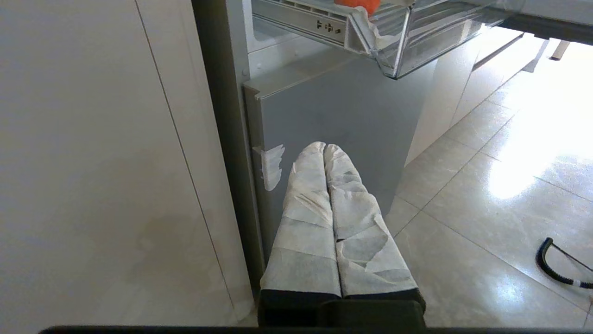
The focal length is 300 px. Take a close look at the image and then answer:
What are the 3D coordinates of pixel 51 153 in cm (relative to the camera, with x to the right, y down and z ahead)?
(-29.4, -1.9, 35.7)

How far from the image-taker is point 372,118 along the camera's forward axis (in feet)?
2.497

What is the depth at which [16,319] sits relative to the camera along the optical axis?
0.434 meters

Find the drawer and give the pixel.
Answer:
(407, 41)

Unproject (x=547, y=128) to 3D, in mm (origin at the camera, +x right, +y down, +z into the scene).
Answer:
(1582, -260, 1876)

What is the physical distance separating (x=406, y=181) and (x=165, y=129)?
129.1 cm

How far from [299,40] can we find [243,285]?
69.0 cm

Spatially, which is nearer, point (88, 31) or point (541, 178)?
point (88, 31)

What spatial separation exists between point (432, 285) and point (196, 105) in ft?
3.562

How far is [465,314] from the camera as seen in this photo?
1.066 meters

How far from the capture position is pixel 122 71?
0.365 metres

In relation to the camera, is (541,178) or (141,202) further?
(541,178)

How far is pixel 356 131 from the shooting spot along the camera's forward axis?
72.6cm

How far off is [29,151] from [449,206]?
149.0 cm

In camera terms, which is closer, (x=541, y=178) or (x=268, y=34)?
(x=268, y=34)

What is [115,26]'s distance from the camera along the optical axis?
0.336 meters

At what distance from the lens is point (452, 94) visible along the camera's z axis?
1.467 metres

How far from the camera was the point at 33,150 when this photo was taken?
34.3 centimetres
